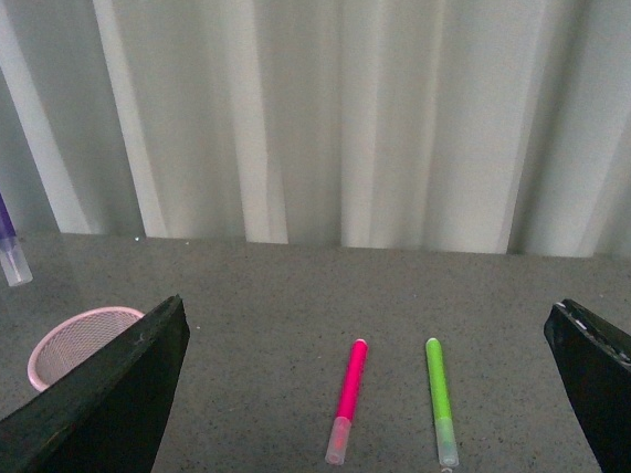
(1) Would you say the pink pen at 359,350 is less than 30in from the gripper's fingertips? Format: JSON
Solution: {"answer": true}
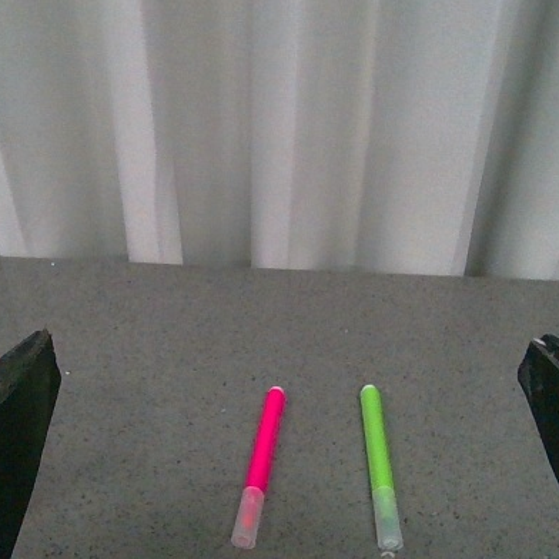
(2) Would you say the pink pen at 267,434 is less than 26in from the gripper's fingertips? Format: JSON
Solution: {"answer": true}
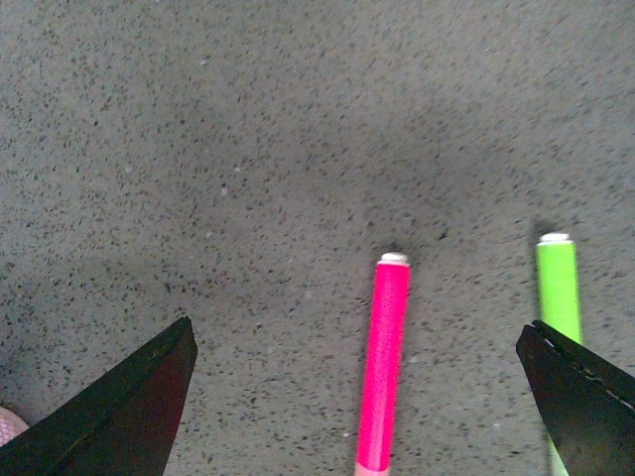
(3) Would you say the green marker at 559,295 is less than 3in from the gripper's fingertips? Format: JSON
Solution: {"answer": false}
